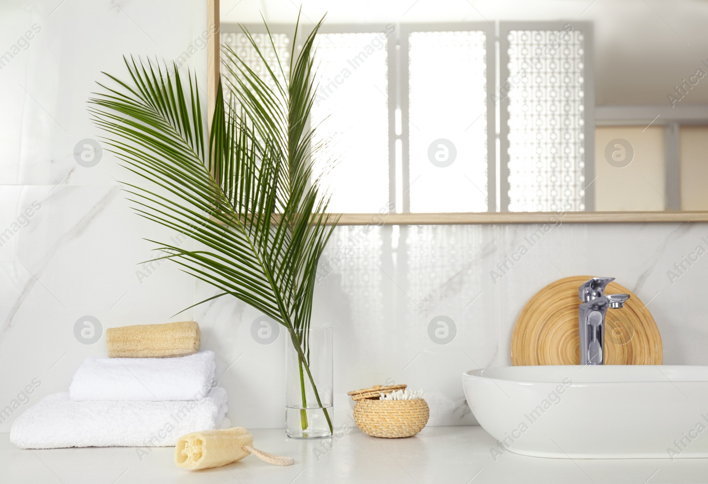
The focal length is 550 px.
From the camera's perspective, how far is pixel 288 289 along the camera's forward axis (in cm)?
109

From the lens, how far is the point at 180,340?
3.54 ft

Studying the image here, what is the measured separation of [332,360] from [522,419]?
14.8 inches

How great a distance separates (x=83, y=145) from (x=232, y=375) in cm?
58

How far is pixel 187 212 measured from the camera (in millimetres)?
1175

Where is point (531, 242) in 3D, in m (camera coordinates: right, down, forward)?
(0.38, 0.00, 1.18)

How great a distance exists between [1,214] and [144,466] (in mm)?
662

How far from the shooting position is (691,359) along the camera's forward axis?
1175 mm

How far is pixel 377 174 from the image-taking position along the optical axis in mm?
1183

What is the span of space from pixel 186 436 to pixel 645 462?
0.70 metres

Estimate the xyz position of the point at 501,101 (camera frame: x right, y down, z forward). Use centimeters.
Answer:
(32, -31, 119)

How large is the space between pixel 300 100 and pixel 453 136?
0.34 meters

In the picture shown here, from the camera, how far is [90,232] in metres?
1.17

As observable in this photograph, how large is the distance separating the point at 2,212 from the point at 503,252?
1.07 m

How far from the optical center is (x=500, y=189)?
1.19 meters

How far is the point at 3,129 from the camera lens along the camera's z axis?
1.17 metres

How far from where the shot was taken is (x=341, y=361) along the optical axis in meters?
1.15

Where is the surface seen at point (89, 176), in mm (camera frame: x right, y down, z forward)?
(-565, -141, 1172)
